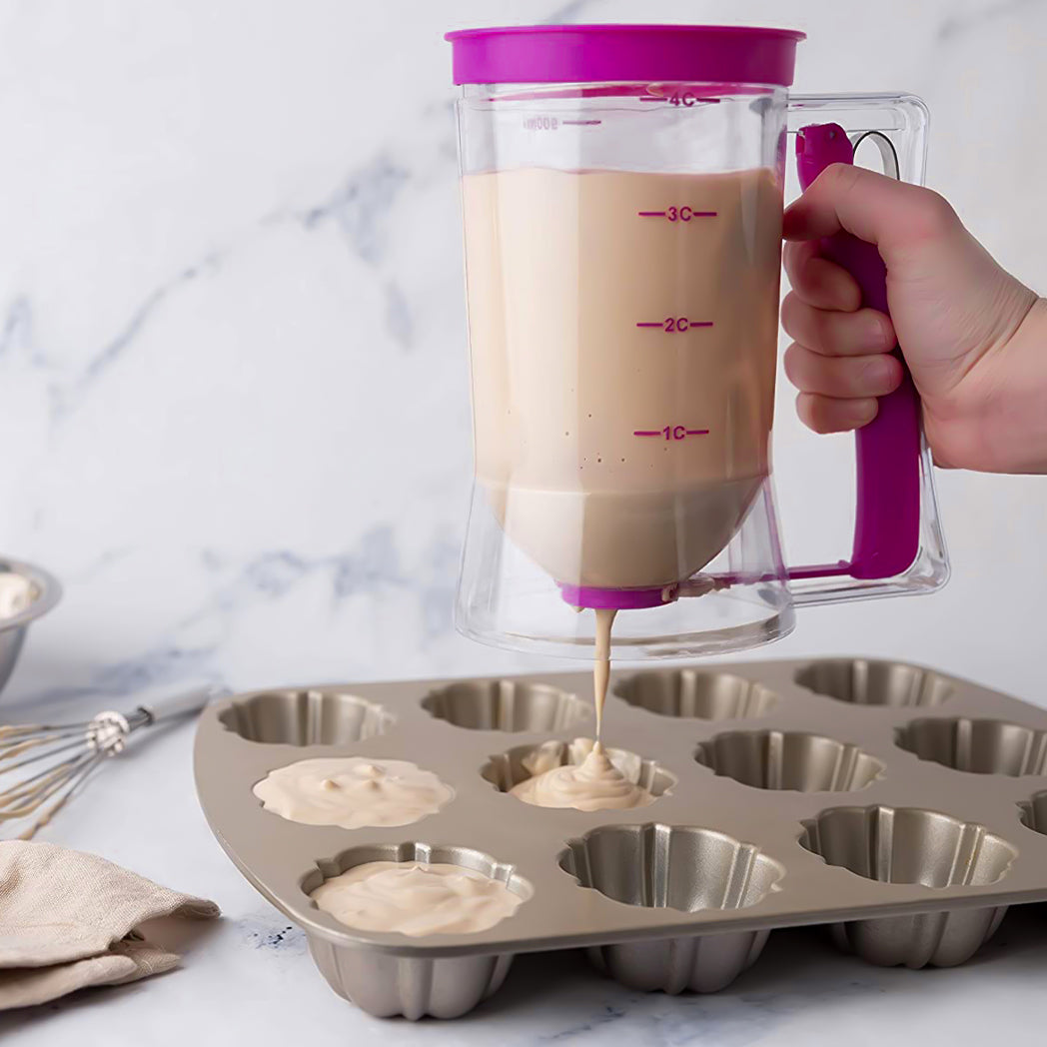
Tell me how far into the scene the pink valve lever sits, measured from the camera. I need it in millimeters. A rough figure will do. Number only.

841

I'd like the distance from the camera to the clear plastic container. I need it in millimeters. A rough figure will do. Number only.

734

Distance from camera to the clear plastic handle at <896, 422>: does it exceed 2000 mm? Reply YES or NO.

NO.

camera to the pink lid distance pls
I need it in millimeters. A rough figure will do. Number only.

719

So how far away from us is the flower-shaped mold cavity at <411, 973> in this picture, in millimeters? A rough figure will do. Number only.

728

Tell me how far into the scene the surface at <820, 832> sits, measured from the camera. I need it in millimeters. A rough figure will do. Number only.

827

